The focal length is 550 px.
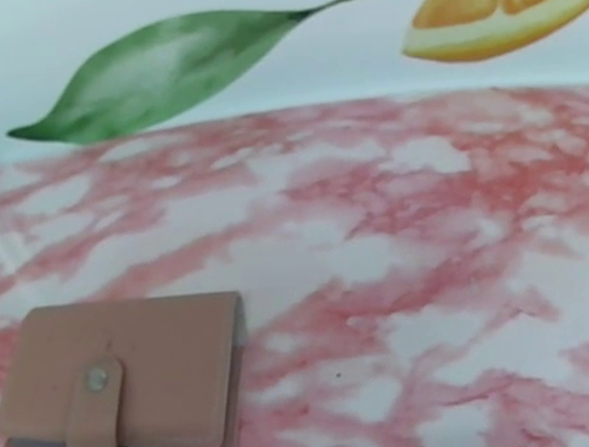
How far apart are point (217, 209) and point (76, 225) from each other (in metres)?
0.092

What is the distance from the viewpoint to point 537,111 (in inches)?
13.75

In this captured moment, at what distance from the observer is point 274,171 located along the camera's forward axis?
33.0cm

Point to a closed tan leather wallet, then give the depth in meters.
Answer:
[124, 382], 0.204 meters

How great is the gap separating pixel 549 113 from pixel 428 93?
0.287 ft

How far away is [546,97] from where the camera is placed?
1.193ft

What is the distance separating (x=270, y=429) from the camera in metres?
0.198

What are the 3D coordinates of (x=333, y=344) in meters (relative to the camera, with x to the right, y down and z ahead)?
(0.016, 0.049, 0.225)

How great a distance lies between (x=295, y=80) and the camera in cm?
41.0

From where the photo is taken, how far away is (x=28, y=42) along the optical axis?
15.05 inches

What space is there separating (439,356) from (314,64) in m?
0.262

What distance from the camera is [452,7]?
14.83 inches

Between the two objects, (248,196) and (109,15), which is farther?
(109,15)

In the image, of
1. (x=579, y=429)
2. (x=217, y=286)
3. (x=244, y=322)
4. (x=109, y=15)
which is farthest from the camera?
(x=109, y=15)

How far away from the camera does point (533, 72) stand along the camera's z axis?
0.400 meters

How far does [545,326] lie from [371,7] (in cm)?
26.4

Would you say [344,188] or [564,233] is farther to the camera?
[344,188]

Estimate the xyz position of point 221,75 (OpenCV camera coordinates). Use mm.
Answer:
(-54, -113, 407)
